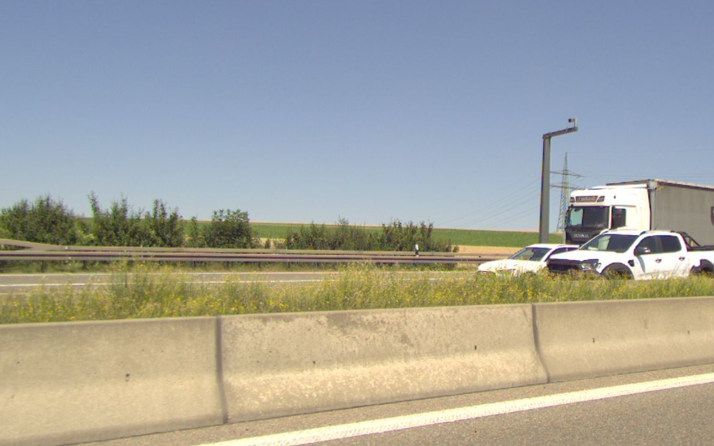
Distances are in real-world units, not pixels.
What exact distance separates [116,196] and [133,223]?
1.36 metres

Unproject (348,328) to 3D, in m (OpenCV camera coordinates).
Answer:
(-0.08, 0.93, 5.88)

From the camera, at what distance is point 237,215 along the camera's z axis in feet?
96.7

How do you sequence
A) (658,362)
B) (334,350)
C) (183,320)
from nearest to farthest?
(183,320) → (334,350) → (658,362)

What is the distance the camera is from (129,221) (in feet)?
89.4

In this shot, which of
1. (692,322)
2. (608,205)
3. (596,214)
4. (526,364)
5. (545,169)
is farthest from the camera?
(545,169)

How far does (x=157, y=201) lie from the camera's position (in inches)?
1111

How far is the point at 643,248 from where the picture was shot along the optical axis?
49.8ft

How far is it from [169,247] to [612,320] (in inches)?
919

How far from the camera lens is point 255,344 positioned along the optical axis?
545cm

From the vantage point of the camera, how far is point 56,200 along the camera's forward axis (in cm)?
2672

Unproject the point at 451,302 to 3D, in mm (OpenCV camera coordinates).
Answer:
(1112, 889, 7382)

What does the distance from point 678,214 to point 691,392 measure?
23.3 m

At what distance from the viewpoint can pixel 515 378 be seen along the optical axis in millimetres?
6514

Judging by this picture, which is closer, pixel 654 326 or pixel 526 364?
pixel 526 364

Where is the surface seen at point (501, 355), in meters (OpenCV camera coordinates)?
(1.52, 1.34, 6.62)

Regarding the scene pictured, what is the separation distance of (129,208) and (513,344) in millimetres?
23659

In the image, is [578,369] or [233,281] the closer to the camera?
[578,369]

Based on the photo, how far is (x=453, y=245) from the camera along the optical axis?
35364 millimetres

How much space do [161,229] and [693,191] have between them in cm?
2331

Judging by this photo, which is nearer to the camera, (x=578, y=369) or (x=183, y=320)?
(x=183, y=320)

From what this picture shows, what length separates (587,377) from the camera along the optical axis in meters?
6.77

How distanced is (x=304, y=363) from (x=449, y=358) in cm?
156
